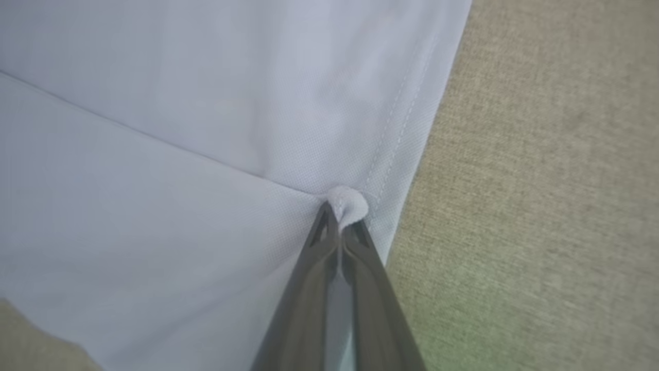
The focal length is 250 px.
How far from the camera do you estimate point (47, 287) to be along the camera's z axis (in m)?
0.11

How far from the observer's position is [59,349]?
0.10 metres

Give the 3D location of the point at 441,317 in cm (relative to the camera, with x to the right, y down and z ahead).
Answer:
(3.9, 4.7, 8.8)

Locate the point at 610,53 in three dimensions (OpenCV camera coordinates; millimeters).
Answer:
(115, -54, 97)

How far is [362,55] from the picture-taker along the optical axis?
4.24 inches

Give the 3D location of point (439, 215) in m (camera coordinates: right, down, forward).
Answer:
(0.041, 0.011, 0.094)

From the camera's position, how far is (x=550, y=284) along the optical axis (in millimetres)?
85

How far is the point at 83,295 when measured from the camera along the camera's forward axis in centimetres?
10.4

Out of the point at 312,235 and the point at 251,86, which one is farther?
the point at 251,86

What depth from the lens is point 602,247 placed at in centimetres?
8.5

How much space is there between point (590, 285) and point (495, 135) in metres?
0.06

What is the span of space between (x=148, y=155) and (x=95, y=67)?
2.53 inches

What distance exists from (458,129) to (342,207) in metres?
0.06

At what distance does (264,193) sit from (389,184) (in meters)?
0.05

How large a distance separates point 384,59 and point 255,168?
71 millimetres

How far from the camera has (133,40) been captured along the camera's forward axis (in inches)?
4.96

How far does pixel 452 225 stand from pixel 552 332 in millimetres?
48

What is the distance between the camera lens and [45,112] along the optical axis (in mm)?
122

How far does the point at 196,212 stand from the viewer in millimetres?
104

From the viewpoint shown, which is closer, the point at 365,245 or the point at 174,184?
the point at 365,245

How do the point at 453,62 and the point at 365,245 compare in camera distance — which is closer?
the point at 365,245
